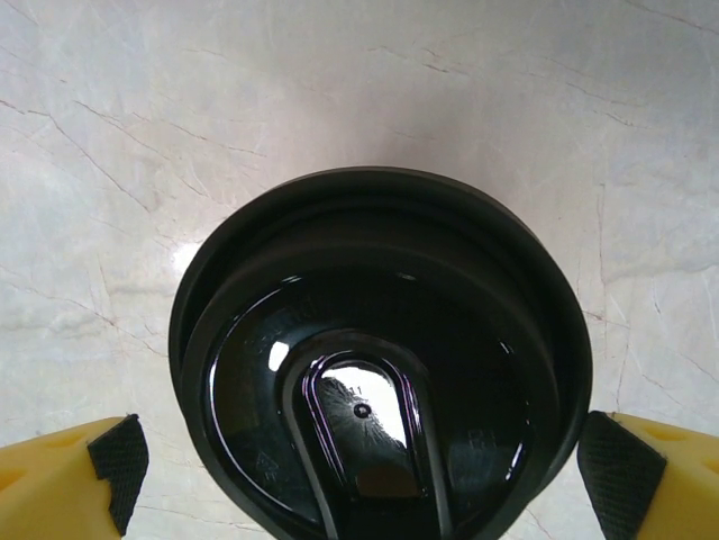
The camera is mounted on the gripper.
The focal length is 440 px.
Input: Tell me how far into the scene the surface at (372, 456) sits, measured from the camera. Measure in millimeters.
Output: 87
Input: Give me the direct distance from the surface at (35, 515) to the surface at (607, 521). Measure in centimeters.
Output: 9.8
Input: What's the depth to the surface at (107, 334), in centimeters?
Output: 23.2
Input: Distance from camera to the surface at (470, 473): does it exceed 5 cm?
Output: yes
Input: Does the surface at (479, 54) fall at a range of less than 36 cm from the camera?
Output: yes
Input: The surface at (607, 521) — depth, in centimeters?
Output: 8.4
